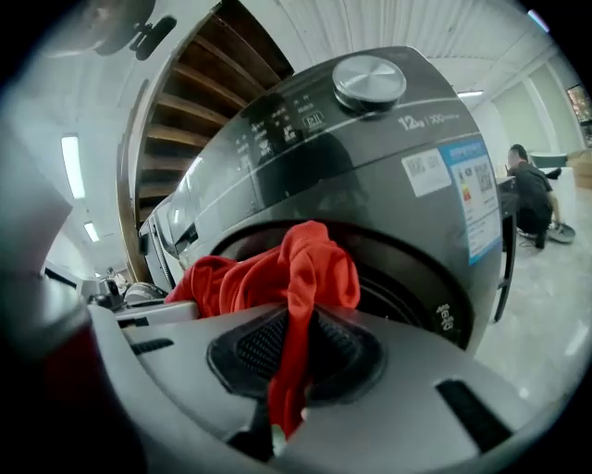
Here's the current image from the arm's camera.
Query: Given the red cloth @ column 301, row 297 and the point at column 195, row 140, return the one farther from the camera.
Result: The farther one is the point at column 195, row 140.
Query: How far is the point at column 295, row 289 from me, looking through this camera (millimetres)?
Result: About 97 millimetres.
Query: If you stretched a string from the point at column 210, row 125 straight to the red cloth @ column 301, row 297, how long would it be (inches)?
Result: Roughly 67.4 inches.
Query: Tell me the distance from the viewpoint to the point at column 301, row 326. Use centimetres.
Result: Close to 8.8 centimetres.
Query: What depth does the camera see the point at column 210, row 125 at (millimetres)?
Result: Close to 1025 millimetres.
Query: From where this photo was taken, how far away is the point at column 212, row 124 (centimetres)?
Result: That's 102.5 centimetres.
